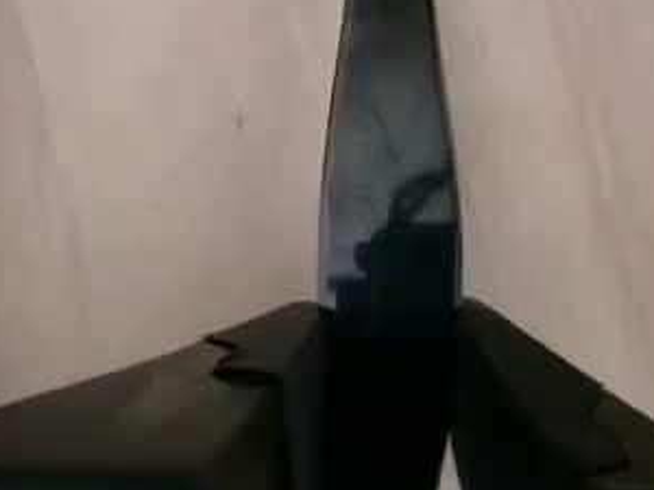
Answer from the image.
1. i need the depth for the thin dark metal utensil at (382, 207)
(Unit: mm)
94
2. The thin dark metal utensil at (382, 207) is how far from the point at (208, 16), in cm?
6.2
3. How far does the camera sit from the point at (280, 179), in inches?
5.2
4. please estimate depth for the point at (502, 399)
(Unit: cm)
7.7
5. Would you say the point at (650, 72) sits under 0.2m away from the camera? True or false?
true
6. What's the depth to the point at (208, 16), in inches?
5.2
